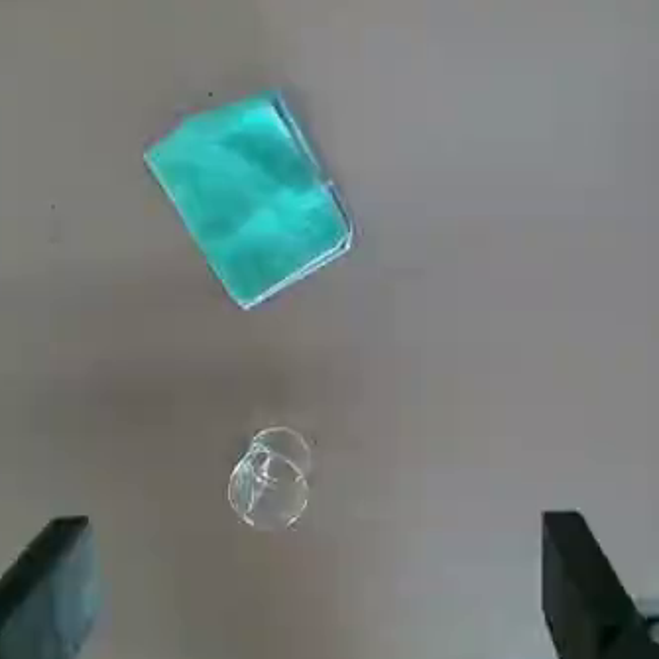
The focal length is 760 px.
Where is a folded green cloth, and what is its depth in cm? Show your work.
Pixel: (248, 197)
Opposite edges: (204, 113), (303, 276)
Span in pixels = √((303 − 204)² + (276 − 113)²) = 191 px
Real span ≈ 14.8 cm
Distance = focal length × real span / span in pixels = 760 × 14.8 / 191 = 58.9 cm
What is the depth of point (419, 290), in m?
0.62
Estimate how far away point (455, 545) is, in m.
0.65
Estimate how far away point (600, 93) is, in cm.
60.4
